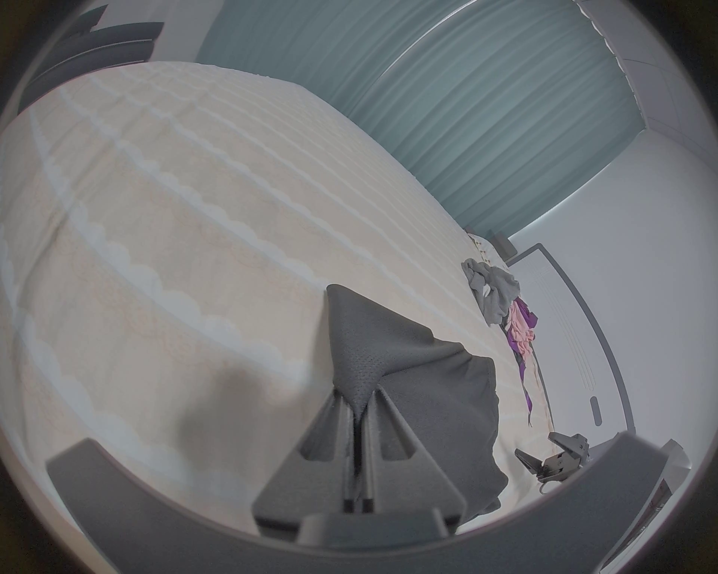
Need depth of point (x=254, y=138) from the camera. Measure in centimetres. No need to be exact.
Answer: 21 centimetres.
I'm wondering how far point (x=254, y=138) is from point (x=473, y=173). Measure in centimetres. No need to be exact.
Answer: 161 centimetres.
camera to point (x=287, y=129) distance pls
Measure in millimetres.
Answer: 291 millimetres.
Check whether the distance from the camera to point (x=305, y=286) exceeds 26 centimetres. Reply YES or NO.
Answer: NO.
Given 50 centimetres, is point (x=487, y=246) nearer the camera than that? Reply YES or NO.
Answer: NO.
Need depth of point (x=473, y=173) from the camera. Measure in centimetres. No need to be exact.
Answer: 124 centimetres.
